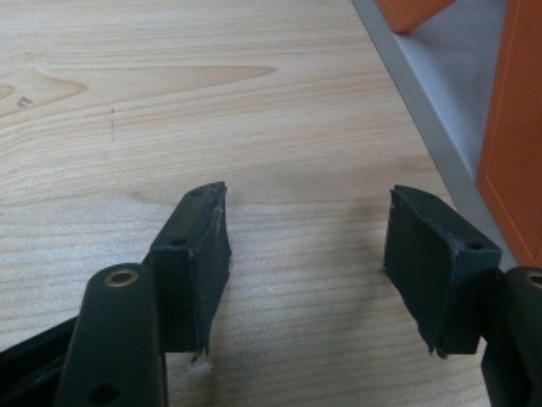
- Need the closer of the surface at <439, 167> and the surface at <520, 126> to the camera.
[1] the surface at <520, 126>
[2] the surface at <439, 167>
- [1] the surface at <520, 126>
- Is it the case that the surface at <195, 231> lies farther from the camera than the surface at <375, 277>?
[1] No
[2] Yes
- [1] No
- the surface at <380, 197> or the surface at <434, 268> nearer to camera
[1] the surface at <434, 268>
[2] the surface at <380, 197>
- [1] the surface at <434, 268>
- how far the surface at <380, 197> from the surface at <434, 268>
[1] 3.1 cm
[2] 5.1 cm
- [2] 5.1 cm
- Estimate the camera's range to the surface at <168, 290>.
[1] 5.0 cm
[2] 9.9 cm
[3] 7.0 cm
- [3] 7.0 cm
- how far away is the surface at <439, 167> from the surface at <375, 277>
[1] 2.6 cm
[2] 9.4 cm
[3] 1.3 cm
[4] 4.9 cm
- [4] 4.9 cm
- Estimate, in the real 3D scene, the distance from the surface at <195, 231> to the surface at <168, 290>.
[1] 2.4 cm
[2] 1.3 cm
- [2] 1.3 cm
